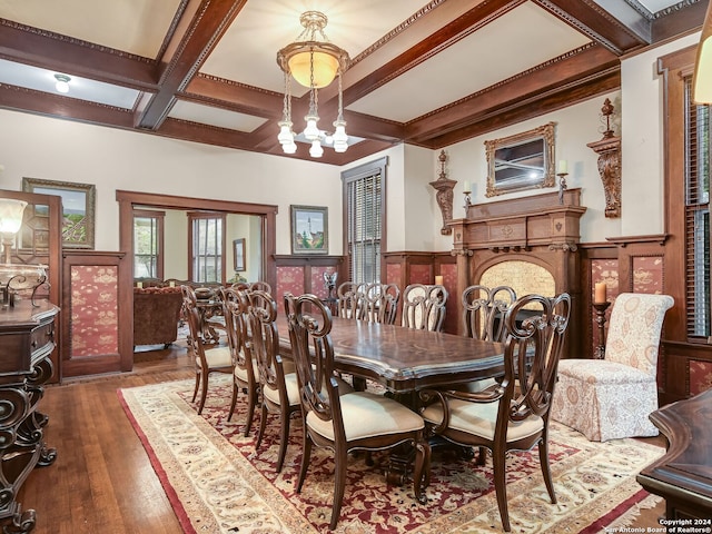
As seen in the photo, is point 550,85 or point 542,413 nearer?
point 542,413

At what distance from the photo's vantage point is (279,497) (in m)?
2.08

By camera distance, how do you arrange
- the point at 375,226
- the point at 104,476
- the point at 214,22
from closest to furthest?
the point at 104,476 < the point at 214,22 < the point at 375,226

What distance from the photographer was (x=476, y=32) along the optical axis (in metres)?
3.32

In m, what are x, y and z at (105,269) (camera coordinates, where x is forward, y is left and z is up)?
(4.77, 2.89, -0.03)

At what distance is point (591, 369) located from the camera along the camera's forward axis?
9.48ft

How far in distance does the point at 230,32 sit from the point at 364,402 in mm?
2946

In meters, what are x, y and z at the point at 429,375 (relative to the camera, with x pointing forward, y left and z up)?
(1.87, -0.33, -0.49)

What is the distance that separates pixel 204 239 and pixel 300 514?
9.10 meters

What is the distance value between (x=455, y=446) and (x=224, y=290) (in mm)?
1903

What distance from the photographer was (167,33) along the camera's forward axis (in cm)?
326

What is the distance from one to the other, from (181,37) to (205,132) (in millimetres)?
2483

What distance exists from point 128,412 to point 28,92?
139 inches

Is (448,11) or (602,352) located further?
(602,352)

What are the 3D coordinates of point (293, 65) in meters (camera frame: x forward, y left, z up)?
(3.02, 0.46, 1.47)

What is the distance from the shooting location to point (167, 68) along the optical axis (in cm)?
345

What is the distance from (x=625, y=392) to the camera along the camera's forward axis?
280cm

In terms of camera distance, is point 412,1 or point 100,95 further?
point 100,95

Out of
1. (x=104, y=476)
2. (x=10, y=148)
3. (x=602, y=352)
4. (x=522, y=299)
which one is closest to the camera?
(x=522, y=299)

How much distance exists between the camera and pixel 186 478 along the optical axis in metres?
2.29

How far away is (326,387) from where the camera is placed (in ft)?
6.05

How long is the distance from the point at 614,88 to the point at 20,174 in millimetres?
5949

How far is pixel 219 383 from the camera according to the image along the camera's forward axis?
4426 mm
